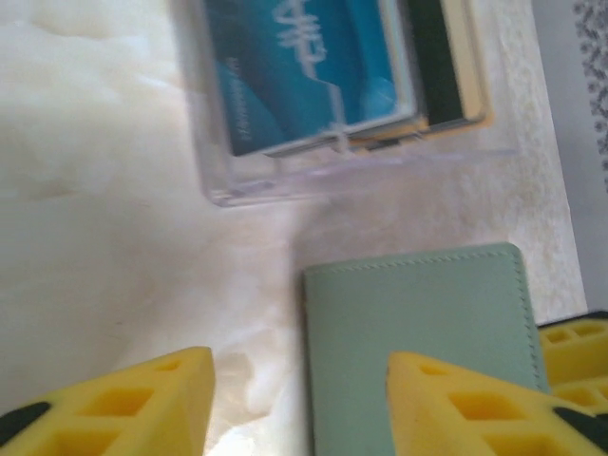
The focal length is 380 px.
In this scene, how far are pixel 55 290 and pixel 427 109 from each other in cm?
12.5

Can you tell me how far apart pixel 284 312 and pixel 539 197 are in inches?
15.70

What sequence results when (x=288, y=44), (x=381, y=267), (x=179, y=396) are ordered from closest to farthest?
(x=179, y=396) < (x=288, y=44) < (x=381, y=267)

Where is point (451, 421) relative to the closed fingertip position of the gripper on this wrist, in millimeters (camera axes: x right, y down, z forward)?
(24, -4, -34)

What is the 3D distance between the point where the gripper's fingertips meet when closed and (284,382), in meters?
0.05

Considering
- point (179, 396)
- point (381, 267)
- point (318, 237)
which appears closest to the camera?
point (179, 396)

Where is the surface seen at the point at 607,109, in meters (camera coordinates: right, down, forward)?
(0.450, -0.176, 0.537)

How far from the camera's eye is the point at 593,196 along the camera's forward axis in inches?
21.69

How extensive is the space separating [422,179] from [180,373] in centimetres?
19.6

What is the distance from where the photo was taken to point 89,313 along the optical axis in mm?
96

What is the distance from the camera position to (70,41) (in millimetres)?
101

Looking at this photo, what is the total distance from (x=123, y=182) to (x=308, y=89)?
0.197ft

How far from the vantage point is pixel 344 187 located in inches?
6.93

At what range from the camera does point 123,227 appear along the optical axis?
10.5cm

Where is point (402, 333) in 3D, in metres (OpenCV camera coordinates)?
(0.036, 0.036, 0.130)

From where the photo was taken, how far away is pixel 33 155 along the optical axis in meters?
0.09

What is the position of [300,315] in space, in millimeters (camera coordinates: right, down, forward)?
(1, 33, 147)

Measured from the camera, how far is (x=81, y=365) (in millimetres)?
93

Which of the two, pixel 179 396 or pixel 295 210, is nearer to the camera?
pixel 179 396

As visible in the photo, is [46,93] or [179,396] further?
[46,93]

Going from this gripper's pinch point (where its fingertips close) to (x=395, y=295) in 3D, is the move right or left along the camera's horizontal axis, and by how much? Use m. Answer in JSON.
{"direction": "right", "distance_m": 0.034}

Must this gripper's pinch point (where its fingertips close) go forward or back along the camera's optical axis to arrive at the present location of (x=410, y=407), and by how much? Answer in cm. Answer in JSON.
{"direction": "back", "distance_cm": 1.8}

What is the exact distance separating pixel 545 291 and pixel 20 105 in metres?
0.45

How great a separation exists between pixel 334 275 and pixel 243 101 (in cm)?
7.0

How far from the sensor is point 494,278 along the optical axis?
123mm

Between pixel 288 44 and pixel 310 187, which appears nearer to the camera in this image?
pixel 288 44

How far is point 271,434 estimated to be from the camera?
0.13 metres
